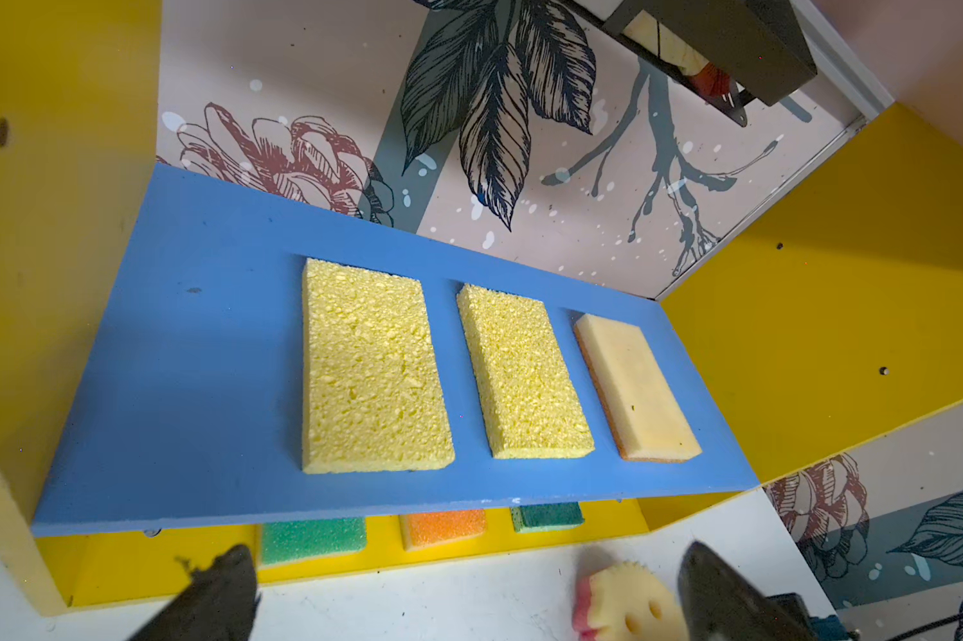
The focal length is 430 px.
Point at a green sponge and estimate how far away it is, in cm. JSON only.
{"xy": [568, 518], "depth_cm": 40.9}
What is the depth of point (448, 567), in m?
0.358
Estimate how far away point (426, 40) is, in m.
0.421
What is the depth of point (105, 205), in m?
0.175
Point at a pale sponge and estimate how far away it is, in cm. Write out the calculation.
Location: (375, 410)
Edge pixels: (305, 366), (436, 366)
Apparent span = 436 − 305 = 131 px
Physical span ≈ 7.4 cm
Depth = focal length × physical span / apparent span = 430 × 7.4 / 131 = 24.3 cm
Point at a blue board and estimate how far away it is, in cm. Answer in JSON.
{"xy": [179, 450], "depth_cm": 18.5}
